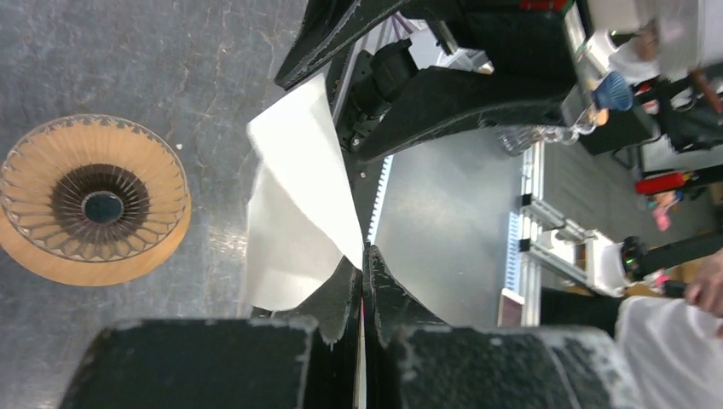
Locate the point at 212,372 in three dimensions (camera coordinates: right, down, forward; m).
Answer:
(-0.013, 0.014, 0.031)

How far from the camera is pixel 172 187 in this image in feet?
0.984

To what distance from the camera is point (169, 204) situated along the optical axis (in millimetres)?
295

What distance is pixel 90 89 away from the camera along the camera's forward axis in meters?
0.405

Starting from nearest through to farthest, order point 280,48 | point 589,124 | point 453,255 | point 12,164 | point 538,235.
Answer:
point 12,164
point 280,48
point 453,255
point 589,124
point 538,235

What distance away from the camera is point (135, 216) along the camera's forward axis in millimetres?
283

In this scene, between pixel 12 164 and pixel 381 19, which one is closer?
pixel 381 19

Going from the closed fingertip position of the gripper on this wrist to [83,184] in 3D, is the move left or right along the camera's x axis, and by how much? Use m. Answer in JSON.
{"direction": "left", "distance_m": 0.206}

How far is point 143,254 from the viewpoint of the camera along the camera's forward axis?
0.278 meters

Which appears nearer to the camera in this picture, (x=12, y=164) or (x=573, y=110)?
(x=573, y=110)

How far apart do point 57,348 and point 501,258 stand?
2.349 feet

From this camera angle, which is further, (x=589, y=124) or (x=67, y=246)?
(x=589, y=124)

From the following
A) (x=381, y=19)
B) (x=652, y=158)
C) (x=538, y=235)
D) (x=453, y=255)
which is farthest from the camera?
(x=652, y=158)

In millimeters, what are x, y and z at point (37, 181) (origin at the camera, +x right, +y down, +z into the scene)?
(-227, -16, 251)

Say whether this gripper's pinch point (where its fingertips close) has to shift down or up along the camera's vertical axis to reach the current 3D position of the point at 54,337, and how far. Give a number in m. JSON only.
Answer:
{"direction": "down", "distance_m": 0.107}

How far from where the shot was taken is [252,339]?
0.107 feet

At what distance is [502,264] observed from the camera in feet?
2.526

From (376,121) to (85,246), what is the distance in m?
0.472

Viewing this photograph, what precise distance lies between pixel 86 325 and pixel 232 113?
29.4 centimetres

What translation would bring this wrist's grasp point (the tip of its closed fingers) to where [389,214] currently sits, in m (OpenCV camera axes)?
(0.038, -0.004, 0.469)

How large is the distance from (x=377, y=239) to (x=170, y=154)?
352mm

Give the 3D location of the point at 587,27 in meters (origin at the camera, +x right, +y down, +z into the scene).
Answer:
(0.093, -0.075, 0.154)

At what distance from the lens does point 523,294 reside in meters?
0.786

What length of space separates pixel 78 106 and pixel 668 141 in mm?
4286

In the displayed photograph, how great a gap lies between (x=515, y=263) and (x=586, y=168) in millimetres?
2688

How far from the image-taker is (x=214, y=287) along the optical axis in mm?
437

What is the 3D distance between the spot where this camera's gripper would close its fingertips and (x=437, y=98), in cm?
11.2
